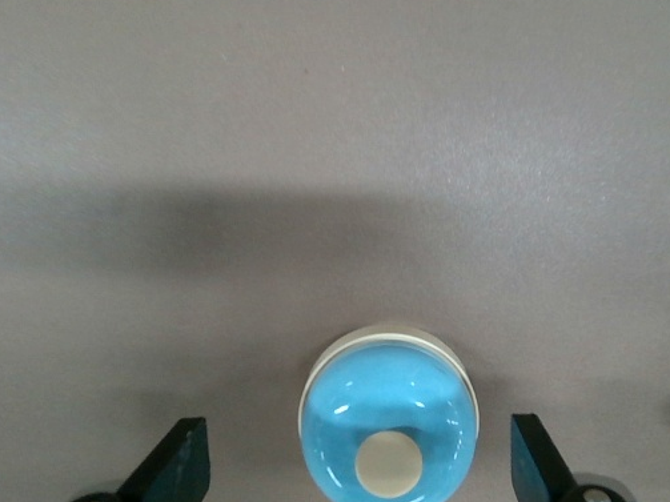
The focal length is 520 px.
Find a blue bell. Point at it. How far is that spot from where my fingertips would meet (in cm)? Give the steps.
Where the fingertips would meet: pixel (359, 425), depth ≈ 16.4 cm
Blue bell: pixel (388, 444), depth ≈ 14.9 cm
Forward = object depth - fingertip depth = 14.9 - 16.4 = -1.5 cm
Right of the fingertips ≈ 0.9 cm
Down from the fingertips ≈ 0.0 cm
Distance = √(forward² + right² + down²) = √((-1.5)² + 0.9² + 0.0²) = 1.7 cm
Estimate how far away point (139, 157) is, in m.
0.182
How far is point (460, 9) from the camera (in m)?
0.181
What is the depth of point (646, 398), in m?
0.191
